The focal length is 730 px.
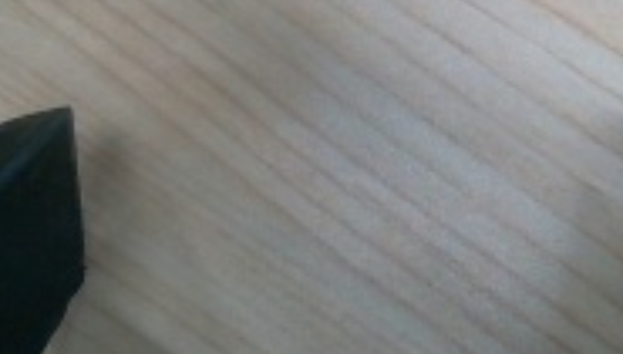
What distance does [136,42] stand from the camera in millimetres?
116

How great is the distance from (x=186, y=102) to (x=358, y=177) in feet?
0.094

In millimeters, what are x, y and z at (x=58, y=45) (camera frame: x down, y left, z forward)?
(-21, 41, 116)

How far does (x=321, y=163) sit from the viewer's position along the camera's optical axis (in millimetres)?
108

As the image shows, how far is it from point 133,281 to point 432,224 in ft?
0.139

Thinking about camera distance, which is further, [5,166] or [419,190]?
[419,190]

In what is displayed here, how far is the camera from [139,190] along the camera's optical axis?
0.347 feet

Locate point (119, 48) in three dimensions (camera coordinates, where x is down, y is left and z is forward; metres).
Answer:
(-0.021, 0.031, 0.115)

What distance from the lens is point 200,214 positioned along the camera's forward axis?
105 mm

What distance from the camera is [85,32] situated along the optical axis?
117mm

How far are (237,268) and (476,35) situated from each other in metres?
0.054

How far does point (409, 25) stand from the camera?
0.118 metres

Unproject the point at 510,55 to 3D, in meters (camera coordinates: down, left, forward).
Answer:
(-0.019, -0.032, 0.116)

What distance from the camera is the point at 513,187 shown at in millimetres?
107

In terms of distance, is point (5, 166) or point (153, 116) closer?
point (5, 166)

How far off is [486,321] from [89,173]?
6.0cm

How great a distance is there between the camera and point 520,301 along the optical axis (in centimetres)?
10.1

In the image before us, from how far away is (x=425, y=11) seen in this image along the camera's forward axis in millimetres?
119

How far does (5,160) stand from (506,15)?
0.082 metres

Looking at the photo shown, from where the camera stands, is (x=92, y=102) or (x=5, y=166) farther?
(x=92, y=102)
